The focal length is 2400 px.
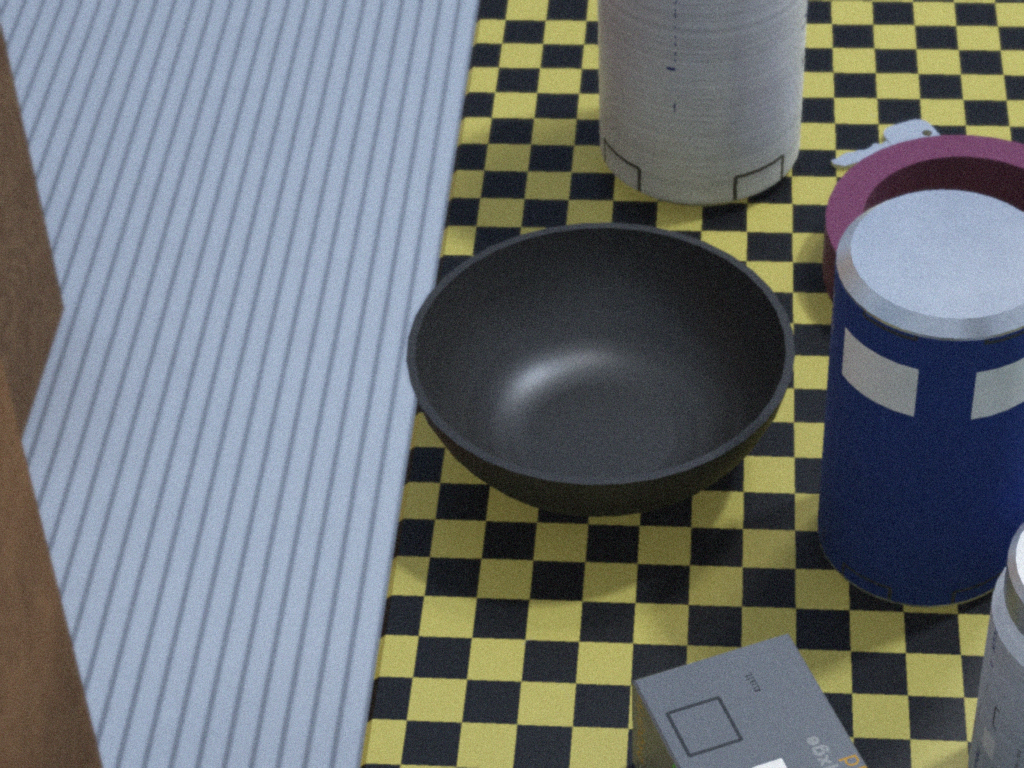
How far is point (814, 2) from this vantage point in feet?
3.30

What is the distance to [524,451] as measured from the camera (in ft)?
2.66

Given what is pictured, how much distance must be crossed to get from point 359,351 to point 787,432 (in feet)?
4.68

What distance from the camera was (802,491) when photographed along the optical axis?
2.622 ft

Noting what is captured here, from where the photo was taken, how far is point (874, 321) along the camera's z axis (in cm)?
68.6

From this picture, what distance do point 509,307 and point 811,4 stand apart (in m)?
0.25

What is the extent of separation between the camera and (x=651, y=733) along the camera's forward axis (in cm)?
68.8

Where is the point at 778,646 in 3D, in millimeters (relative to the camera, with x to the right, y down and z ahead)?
(78, 76, 700)

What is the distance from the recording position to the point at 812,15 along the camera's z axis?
1.00 metres

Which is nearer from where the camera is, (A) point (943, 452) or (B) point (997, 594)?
(B) point (997, 594)

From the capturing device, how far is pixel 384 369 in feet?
7.24

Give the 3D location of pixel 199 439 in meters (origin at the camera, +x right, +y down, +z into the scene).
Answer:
(-0.280, 0.050, 2.149)

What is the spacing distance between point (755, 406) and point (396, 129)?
5.600 ft

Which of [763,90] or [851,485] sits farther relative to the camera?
[763,90]

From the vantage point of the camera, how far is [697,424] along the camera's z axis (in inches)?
32.19

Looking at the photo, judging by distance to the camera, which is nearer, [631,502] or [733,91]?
[631,502]

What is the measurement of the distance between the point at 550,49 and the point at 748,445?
0.925 feet
